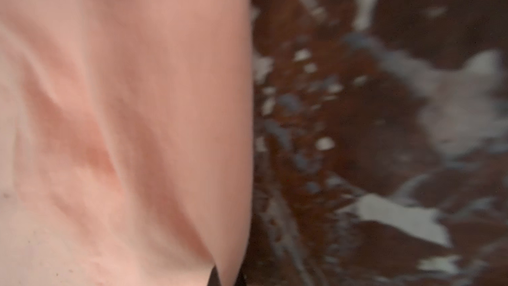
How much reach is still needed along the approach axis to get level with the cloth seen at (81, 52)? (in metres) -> 0.015 m
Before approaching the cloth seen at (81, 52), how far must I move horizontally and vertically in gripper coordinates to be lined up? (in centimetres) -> left: 4.4 cm; up: 8.0 cm
